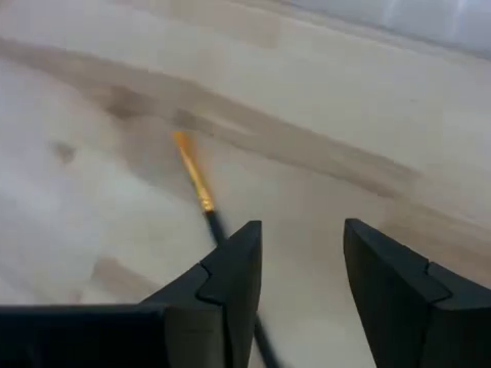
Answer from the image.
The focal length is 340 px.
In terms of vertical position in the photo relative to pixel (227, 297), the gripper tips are further up.
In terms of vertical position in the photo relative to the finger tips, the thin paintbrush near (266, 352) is further down.
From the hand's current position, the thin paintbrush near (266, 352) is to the left.
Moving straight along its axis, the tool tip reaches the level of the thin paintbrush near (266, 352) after 23 millimetres.
